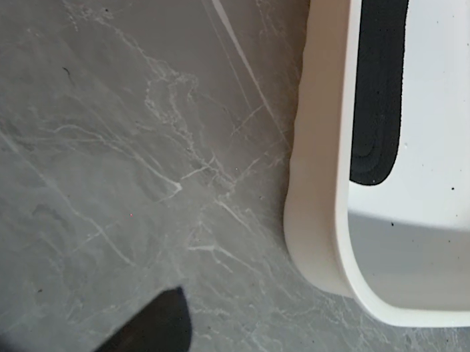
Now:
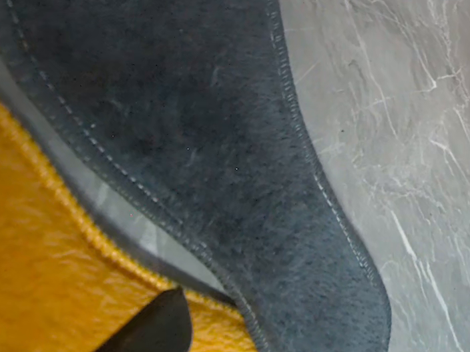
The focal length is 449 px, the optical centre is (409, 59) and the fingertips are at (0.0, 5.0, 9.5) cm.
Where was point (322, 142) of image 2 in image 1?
[7, 317]
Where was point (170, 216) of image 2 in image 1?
out of view
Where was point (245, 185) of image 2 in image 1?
out of view
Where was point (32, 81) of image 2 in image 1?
out of view
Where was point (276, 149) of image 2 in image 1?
out of view
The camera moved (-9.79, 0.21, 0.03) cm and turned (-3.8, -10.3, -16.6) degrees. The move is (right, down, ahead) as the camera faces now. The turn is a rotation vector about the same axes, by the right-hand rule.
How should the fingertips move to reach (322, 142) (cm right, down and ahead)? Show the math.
Match in image 1: (7, 317)
Lens distortion: small
With the camera's turn undone = (7, 317) rotated by (3.8, 10.3, 16.6) degrees = (99, 154)
Disparity in x = 99 - 322 = -223 px
Pixels from centre = 99 - 409 = -310 px
Depth = (focal length * move right - pixels from centre * move ahead) / disparity = (449 * (-9.79) - (-310) * 0.03) / (-223) = (-4395.71 - (-9.3)) / (-223) = -4386.41 / (-223) = 19.7 cm
Right of the camera ≈ -3.8 cm
Down from the camera ≈ 3.4 cm
From the fingertips = (right, down, depth) - fingertips = (-3.8, 3.4, 19.7) - (0.0, 5.0, 9.5) = (-3.8, -1.6, 10.2) cm
Is that point where the fingertips would close? no
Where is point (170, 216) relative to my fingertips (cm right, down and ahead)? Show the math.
Match in image 1: out of view, so can't triangulate
Estimated depth ≈ 15.0 cm
Right of the camera ≈ -8.0 cm
Down from the camera ≈ 4.9 cm
From the fingertips = (right, down, depth) - fingertips = (-8.0, 4.9, 15.0) - (0.0, 5.0, 9.5) = (-8.0, -0.1, 5.5) cm
Is that point where the fingertips would close? no
